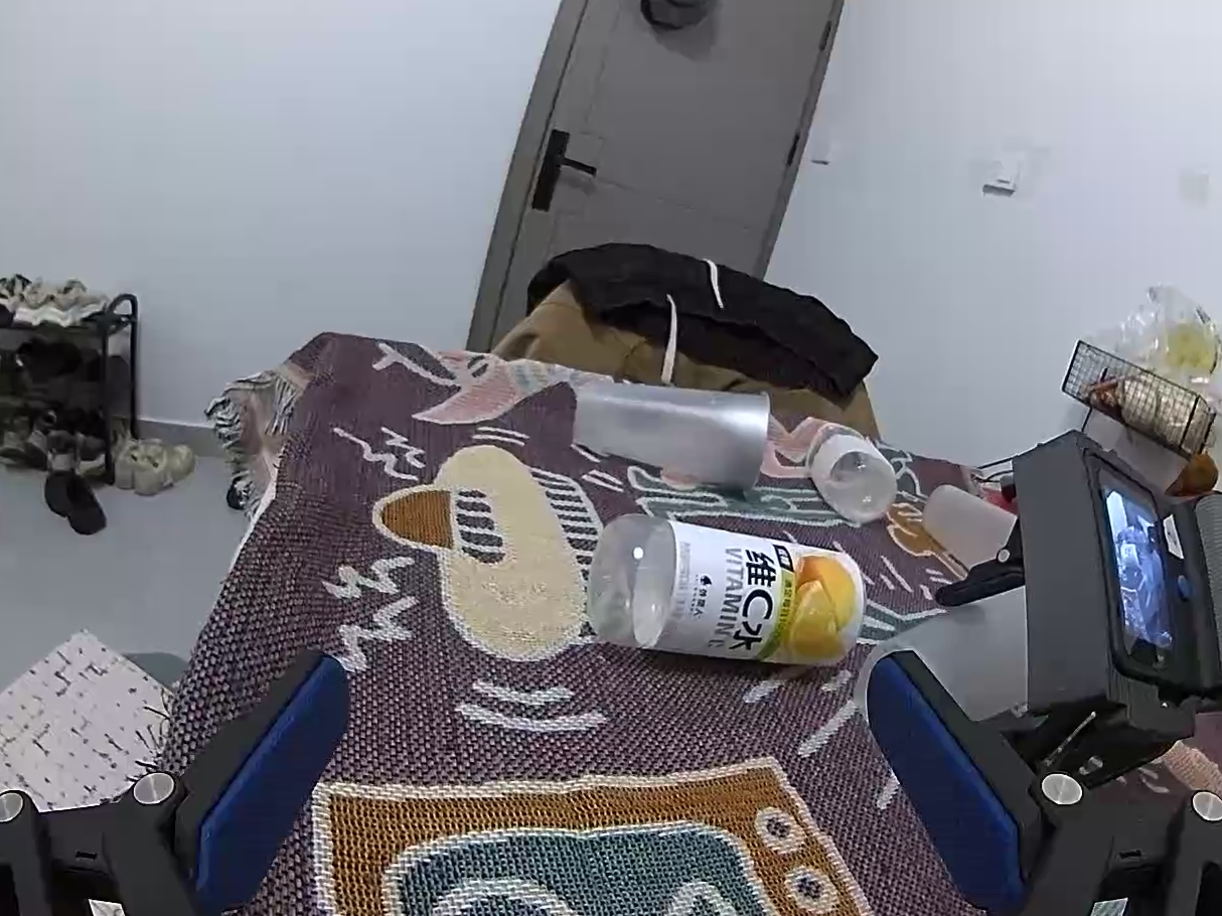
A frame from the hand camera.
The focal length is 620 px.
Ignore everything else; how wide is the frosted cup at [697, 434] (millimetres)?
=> 67 mm
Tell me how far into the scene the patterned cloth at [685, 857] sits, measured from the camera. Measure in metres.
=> 0.185 m
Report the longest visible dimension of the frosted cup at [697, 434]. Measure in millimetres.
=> 152 mm
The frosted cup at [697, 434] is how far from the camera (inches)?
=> 19.1 in
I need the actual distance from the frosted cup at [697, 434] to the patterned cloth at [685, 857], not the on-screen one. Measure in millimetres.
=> 345 mm
